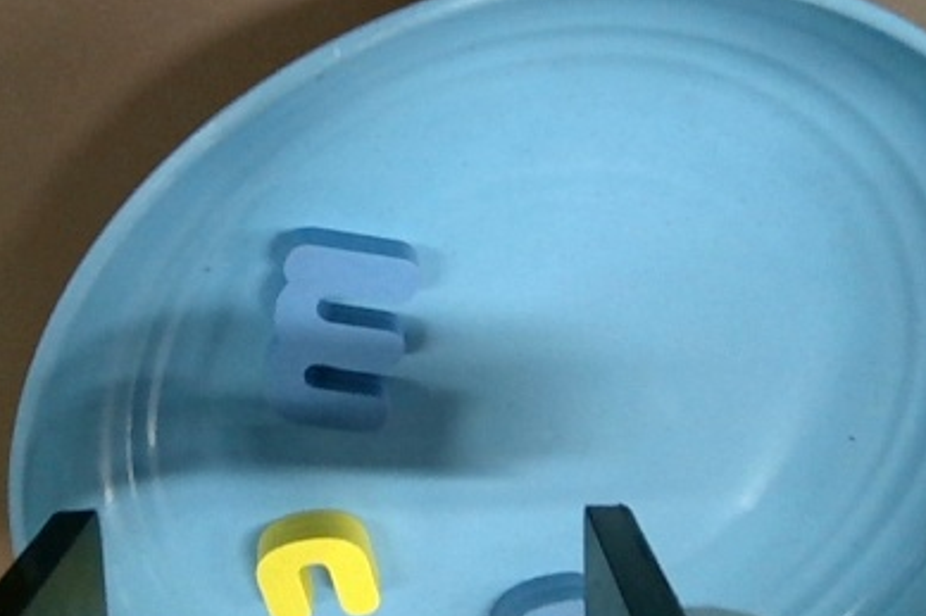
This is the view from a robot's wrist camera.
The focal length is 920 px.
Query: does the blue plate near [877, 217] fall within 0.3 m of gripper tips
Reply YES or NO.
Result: YES
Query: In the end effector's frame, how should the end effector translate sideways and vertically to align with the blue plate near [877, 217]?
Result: right 0.101 m and up 0.054 m
